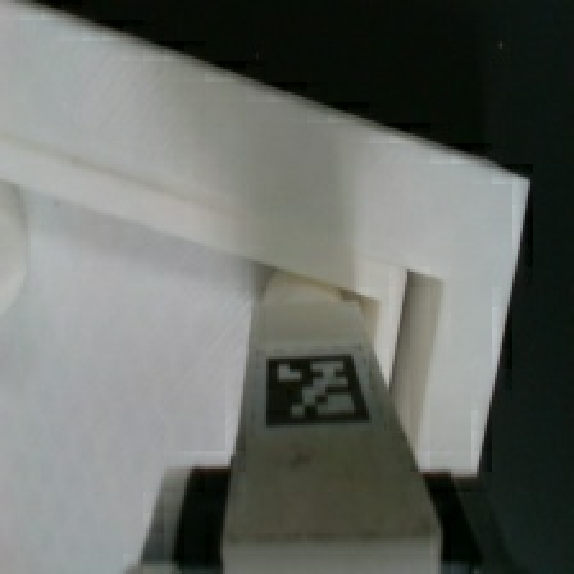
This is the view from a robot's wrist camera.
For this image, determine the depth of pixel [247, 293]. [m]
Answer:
I'd estimate 0.147 m.
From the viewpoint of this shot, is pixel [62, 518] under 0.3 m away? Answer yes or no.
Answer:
yes
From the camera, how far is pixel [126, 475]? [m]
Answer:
Approximately 0.158 m.
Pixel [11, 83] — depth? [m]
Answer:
Pixel [11, 83] sits about 0.111 m away.
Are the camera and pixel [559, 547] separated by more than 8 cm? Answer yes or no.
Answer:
yes
